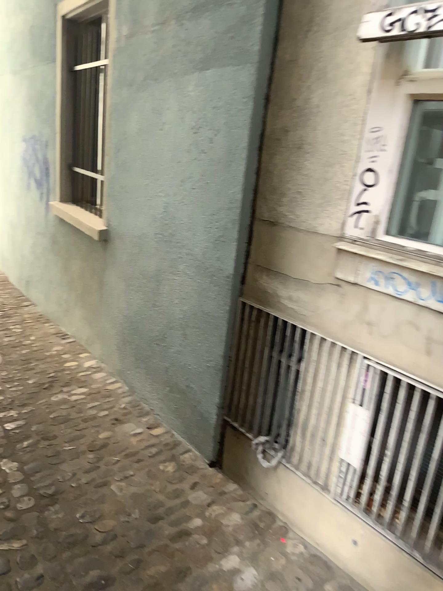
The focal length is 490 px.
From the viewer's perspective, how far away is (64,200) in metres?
4.51

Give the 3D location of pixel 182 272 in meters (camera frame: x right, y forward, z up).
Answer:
(-0.20, 2.61, 0.09)

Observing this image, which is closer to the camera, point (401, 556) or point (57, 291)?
point (401, 556)

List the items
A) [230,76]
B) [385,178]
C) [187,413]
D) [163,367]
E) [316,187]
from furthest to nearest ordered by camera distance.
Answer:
[163,367] > [187,413] > [230,76] > [316,187] > [385,178]

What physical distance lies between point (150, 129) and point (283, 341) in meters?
1.57

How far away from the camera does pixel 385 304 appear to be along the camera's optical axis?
1.65 meters

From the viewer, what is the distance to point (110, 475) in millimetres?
2396

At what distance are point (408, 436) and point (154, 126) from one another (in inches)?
81.9

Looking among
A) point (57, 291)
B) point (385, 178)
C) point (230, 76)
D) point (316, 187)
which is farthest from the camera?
point (57, 291)

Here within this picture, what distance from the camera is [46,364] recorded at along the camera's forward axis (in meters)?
3.67

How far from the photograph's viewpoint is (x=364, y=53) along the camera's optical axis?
1.63 metres

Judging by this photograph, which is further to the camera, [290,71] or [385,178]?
[290,71]

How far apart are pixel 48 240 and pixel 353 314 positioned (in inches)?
144

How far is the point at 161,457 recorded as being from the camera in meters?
2.55

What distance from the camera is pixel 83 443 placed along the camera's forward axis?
2650 mm

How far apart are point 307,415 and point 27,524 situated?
49.0 inches

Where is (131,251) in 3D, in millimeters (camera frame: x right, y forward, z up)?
(-579, 3191, 243)

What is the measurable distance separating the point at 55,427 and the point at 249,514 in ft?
4.14

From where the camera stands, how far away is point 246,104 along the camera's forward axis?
205cm

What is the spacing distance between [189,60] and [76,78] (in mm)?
2391

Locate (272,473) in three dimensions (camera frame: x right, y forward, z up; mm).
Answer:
(226, 2148, -805)

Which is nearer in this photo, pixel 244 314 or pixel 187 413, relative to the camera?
pixel 244 314

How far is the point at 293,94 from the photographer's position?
190 centimetres
